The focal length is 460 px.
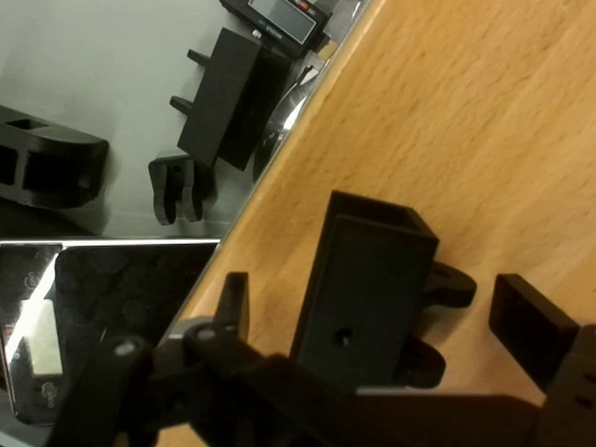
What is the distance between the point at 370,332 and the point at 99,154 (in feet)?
0.79

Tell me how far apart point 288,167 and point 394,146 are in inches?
1.51

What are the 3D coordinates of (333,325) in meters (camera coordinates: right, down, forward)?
(0.011, 0.032, 0.144)

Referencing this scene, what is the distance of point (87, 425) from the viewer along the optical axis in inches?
3.23

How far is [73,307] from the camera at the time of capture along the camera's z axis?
0.31 metres

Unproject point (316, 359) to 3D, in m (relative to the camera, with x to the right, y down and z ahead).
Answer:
(0.006, 0.044, 0.148)

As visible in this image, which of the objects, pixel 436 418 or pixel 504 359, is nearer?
pixel 436 418

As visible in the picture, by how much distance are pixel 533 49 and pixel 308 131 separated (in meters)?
0.08

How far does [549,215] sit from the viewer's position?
16.9cm

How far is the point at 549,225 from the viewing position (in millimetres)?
170

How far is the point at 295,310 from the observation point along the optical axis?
0.18 meters

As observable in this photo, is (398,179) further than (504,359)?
No

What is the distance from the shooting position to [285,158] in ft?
0.54

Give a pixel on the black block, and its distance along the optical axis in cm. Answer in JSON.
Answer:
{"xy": [364, 285], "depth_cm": 14.0}

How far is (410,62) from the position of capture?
15.4cm

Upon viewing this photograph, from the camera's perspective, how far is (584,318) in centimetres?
18.2

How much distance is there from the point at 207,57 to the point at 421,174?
0.582ft
